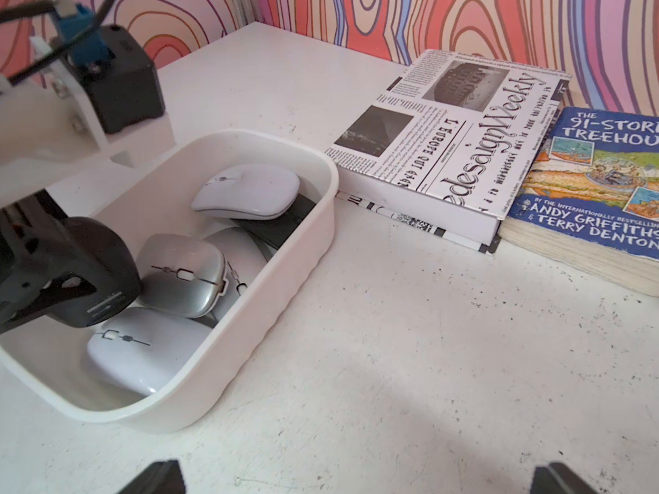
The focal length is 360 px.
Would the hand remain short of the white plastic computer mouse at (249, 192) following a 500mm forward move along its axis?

No.

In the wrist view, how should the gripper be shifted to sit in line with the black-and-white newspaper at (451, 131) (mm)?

Approximately 86mm right and 47mm up.

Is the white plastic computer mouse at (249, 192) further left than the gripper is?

Yes.

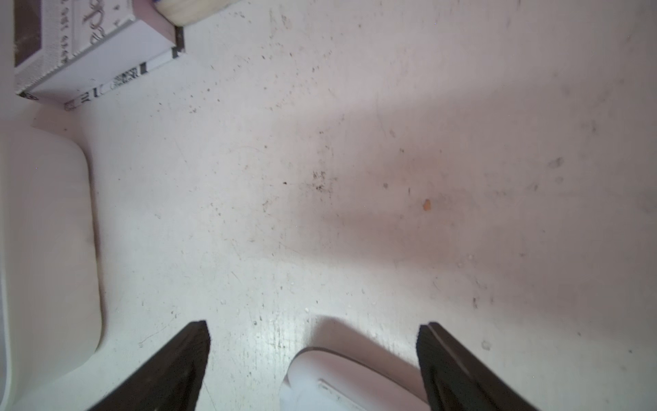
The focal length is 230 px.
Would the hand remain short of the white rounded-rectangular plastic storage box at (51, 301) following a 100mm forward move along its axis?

No.

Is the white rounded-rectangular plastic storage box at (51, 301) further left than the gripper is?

Yes.

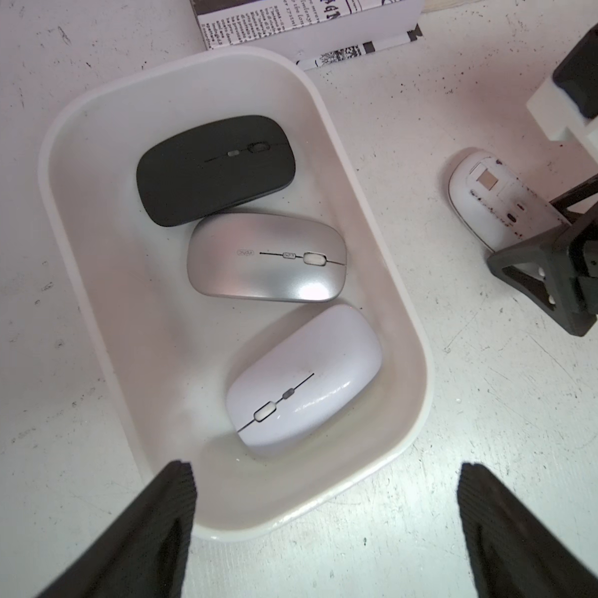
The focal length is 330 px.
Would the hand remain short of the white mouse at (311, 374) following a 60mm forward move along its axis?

Yes.

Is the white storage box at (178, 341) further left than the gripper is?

Yes.

